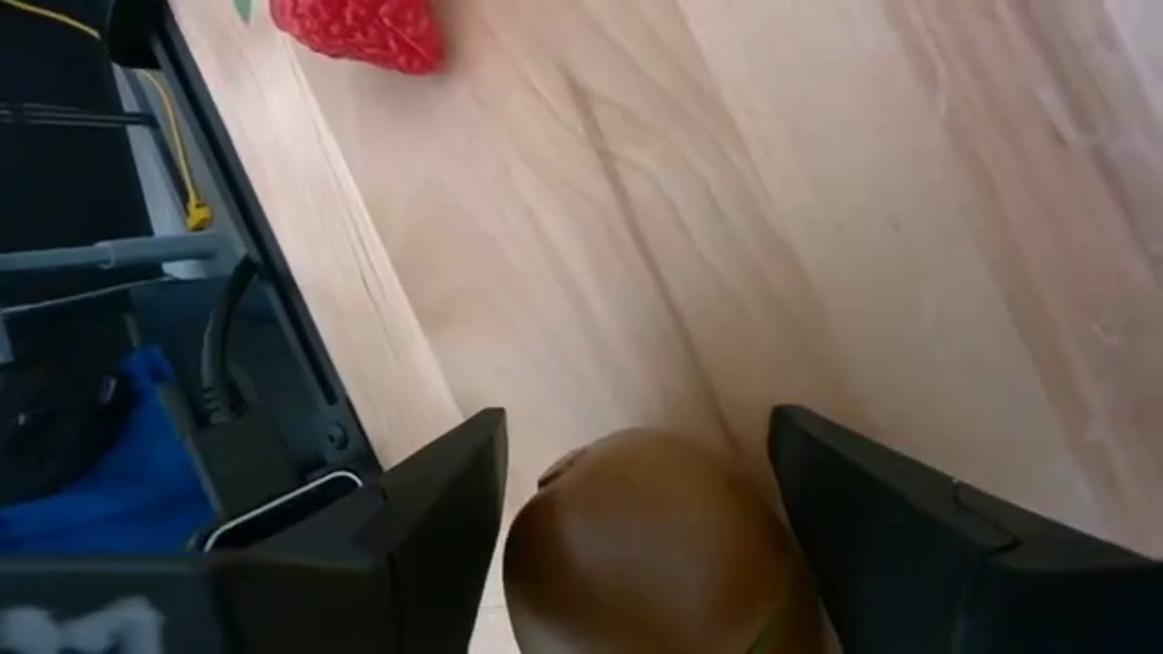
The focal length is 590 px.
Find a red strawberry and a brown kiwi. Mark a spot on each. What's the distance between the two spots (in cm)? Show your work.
Red strawberry: pixel (382, 33), depth ~ 11.7 cm
Brown kiwi: pixel (656, 569), depth ~ 8.4 cm
Difference across the image ~ 10.6 cm
Depth difference = 11.7 - 8.4 = 3.3 cm
Distance = sqrt(difference across the image**2 + depth difference**2) = sqrt(10.6**2 + 3.3**2) = 11.1 cm
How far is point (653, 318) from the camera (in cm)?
11.8
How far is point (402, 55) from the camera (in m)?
0.122
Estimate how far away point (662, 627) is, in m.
0.082
